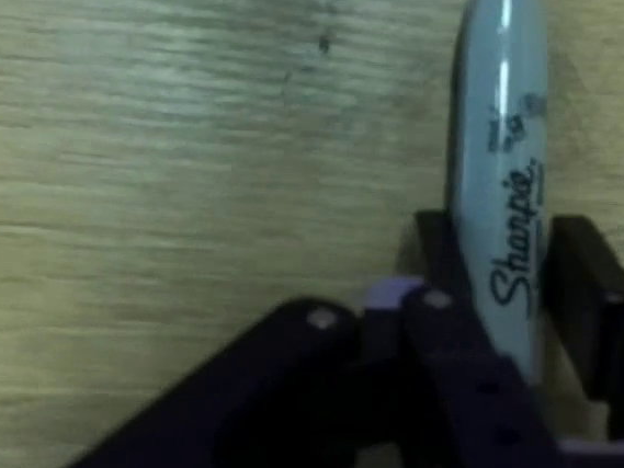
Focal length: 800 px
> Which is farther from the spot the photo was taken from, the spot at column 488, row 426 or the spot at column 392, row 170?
The spot at column 392, row 170.
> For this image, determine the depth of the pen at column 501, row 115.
6.5 inches.
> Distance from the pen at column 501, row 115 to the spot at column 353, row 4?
1.9 inches.
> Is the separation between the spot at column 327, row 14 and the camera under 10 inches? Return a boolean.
True
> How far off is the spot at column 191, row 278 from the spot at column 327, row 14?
2.7 inches.
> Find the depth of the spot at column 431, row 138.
7.4 inches.
